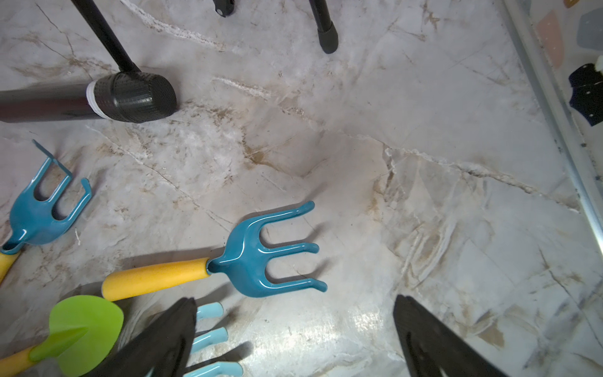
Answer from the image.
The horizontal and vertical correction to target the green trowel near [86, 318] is 8.6 inches left and 4.9 inches down.
